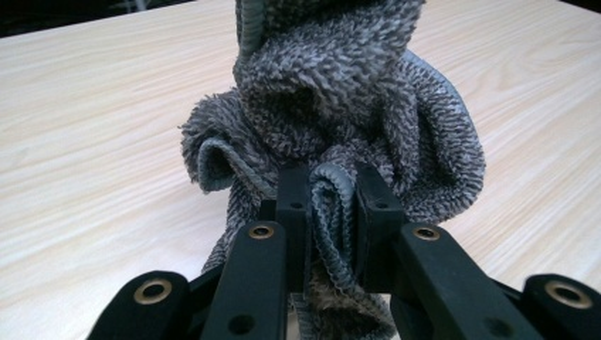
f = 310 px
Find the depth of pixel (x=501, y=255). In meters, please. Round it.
0.18 m
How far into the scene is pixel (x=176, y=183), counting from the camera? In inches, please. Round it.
8 in
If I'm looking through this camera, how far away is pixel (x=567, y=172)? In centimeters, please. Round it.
23 cm
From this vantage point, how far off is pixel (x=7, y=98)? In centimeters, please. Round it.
27 cm
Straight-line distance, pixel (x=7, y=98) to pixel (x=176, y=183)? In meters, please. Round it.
0.19 m
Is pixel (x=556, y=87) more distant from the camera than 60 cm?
no
